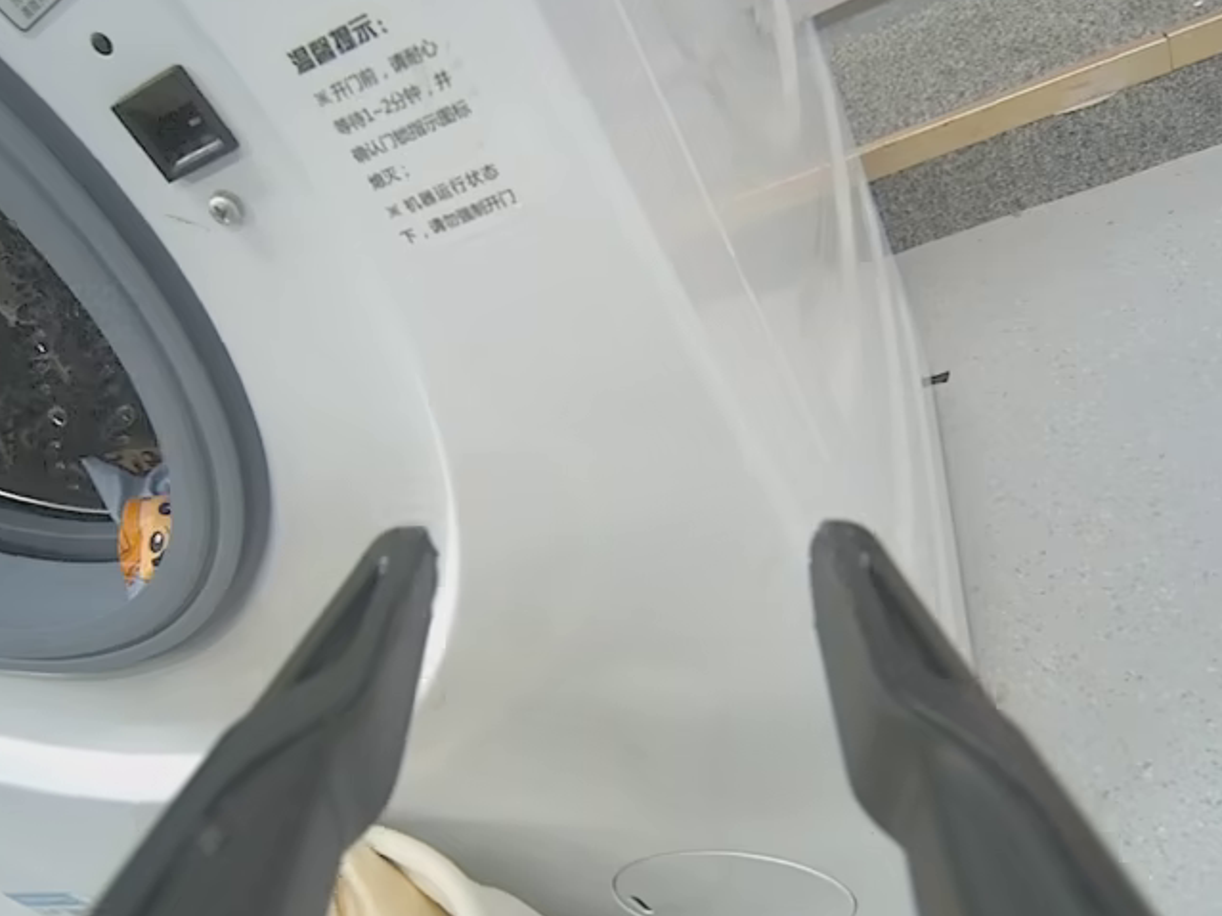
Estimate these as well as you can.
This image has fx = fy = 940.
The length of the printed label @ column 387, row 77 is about 4.8 centimetres.
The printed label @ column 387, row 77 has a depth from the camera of 18.6 centimetres.
